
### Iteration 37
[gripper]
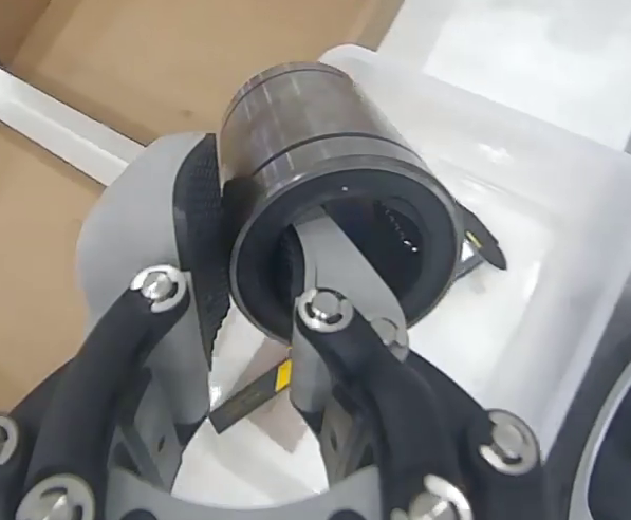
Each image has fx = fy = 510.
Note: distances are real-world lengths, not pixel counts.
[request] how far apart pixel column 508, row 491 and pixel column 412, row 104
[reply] I'd say 29.3 cm.

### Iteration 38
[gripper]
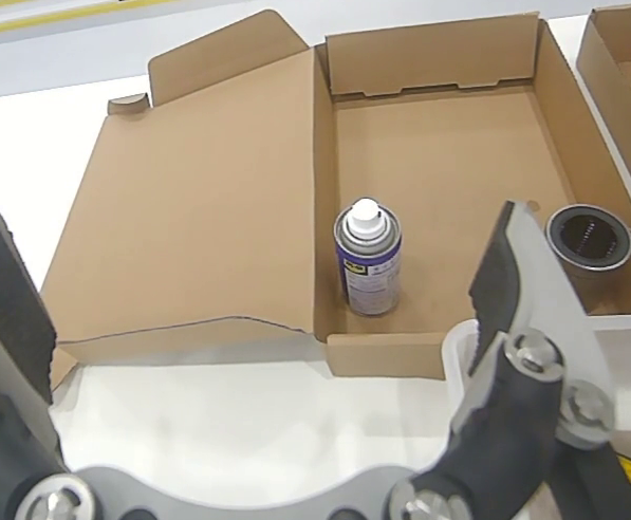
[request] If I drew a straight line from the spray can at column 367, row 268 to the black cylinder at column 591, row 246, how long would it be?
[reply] Best guess: 15.1 cm.
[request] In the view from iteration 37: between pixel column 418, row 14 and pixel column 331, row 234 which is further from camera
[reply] Pixel column 418, row 14, I'd say.
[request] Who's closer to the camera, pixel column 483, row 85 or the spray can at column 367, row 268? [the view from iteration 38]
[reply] It's the spray can at column 367, row 268.

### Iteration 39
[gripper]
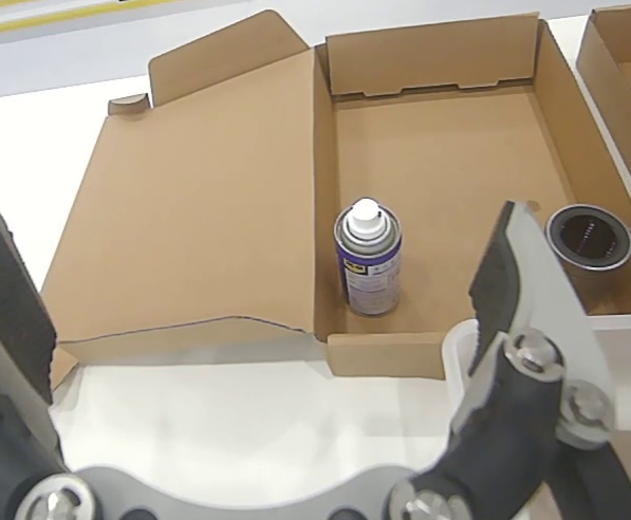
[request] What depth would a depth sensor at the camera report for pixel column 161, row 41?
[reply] Around 196.4 cm.
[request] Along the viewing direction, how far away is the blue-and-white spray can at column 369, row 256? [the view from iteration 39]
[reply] The camera is 33.7 cm from the blue-and-white spray can at column 369, row 256.
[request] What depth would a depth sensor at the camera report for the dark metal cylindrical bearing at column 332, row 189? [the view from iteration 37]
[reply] Depth: 11.3 cm.
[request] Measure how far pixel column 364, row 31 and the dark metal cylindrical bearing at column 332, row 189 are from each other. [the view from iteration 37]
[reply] Straight line: 27.6 cm.
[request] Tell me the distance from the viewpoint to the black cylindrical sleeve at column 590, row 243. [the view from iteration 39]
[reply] Its depth is about 36.3 cm.
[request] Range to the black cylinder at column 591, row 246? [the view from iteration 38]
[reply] Around 36.2 cm.
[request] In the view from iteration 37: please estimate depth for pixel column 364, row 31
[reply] I'd estimate 34.5 cm.
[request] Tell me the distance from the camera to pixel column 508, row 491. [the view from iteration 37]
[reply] About 7.7 cm from the camera.
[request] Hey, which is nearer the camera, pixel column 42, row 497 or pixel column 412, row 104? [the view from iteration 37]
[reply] The closer one is pixel column 42, row 497.
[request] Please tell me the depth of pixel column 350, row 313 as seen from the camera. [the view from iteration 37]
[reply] About 9.6 cm.
